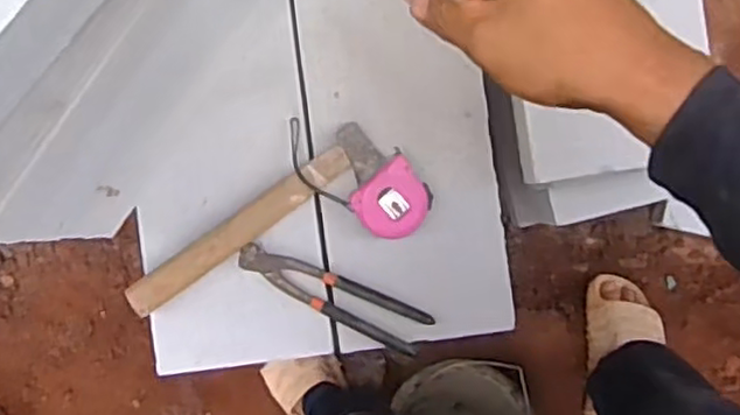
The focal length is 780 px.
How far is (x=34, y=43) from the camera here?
471 mm

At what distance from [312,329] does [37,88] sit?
17.56 inches

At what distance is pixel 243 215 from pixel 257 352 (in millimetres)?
155

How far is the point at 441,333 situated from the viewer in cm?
88.3

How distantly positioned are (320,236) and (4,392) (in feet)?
2.424

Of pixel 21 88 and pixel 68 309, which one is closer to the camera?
pixel 21 88

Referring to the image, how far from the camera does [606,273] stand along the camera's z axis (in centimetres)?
147.4

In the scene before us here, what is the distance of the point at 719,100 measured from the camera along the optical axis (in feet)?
1.136

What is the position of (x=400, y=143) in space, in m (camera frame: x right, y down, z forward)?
(0.035, -0.072, 0.884)

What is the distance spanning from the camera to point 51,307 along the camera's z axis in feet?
4.384

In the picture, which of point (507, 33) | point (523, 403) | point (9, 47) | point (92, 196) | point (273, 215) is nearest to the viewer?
point (507, 33)

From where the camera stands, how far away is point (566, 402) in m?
1.366

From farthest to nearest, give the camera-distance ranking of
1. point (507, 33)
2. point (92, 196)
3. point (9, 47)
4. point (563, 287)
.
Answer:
point (563, 287) → point (92, 196) → point (9, 47) → point (507, 33)

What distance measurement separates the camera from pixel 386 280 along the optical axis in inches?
34.79

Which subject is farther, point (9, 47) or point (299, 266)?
point (299, 266)

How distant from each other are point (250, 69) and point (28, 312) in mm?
721

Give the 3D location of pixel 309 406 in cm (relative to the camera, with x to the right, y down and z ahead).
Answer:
(-10.5, 34.9, 136.7)

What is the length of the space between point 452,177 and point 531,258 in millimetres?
671

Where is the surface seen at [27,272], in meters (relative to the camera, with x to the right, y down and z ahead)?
(-0.586, 0.111, 1.334)

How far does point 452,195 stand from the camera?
0.888 m

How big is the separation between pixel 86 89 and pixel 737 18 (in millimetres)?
1317

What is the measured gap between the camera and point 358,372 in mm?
1417

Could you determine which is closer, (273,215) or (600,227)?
(273,215)
